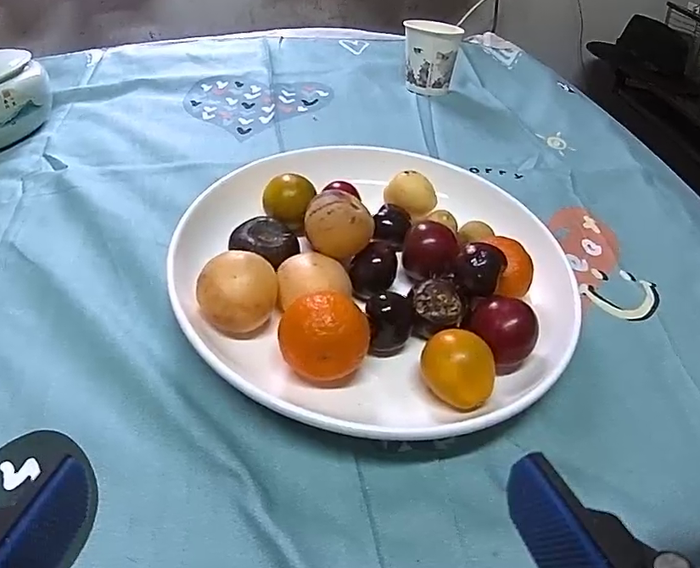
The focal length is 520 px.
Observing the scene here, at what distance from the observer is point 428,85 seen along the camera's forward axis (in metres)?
0.590

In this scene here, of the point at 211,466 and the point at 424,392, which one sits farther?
the point at 424,392

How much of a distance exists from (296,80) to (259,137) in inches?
5.84

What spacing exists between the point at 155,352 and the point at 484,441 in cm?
19.1

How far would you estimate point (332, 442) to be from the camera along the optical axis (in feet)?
0.839

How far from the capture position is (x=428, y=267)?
12.78 inches

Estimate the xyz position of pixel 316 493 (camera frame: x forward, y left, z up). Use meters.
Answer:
(0.235, 0.015, -0.100)

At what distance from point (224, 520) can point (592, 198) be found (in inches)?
16.50

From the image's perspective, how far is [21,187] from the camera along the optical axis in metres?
0.398

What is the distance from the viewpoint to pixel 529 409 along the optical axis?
0.284m

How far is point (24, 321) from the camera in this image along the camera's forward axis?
0.287 metres

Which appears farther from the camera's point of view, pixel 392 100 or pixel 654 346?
pixel 392 100

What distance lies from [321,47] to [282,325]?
1.775 feet

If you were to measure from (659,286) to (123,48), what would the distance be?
729 millimetres

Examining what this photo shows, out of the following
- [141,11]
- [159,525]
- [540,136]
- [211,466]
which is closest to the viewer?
[159,525]

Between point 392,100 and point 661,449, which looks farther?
point 392,100

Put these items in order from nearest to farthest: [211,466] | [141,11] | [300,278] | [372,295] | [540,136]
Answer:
[211,466] < [300,278] < [372,295] < [540,136] < [141,11]

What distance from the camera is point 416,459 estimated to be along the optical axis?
10.05 inches

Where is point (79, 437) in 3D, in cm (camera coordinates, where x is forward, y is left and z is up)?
(23.7, 14.0, -8.0)

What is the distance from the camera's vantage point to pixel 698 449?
0.871 ft

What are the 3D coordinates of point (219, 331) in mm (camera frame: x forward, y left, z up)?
(284, 73, -27)

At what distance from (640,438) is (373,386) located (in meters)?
0.169

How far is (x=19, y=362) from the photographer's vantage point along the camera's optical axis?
265mm
